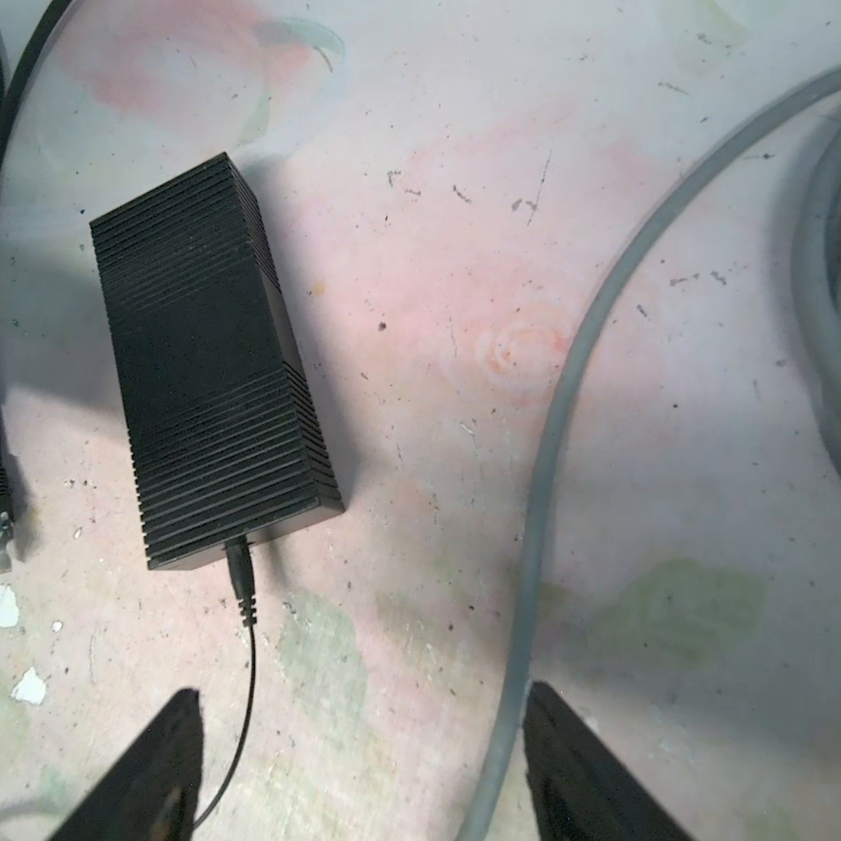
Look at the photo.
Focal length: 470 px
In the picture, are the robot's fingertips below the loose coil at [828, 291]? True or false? True.
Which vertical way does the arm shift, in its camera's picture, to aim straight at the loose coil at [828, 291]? Go up.
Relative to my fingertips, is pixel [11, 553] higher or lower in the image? Pixel [11, 553] is higher in the image.
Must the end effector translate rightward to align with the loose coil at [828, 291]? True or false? True.
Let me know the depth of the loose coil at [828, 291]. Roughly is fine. Its depth is about 0.14 m.
